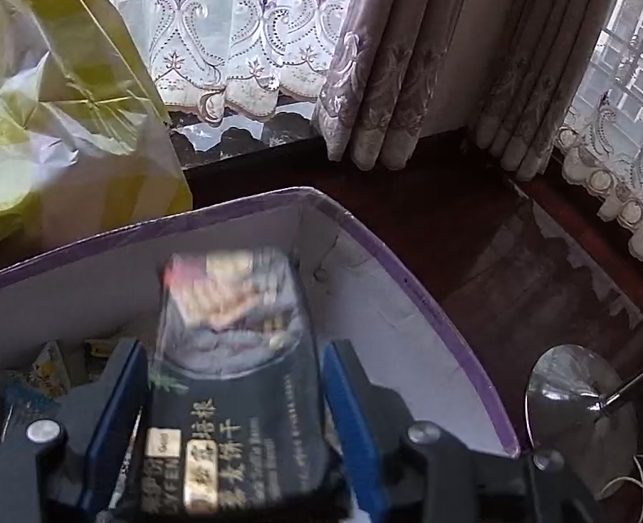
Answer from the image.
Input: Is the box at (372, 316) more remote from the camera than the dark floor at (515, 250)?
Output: no
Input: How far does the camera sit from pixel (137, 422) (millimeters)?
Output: roughly 100mm
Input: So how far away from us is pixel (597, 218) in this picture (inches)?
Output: roughly 56.2in
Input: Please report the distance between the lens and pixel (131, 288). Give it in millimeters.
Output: roughly 298mm
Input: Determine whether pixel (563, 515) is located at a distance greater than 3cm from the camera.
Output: yes
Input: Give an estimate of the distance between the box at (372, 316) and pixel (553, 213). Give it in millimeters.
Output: roughly 1561mm
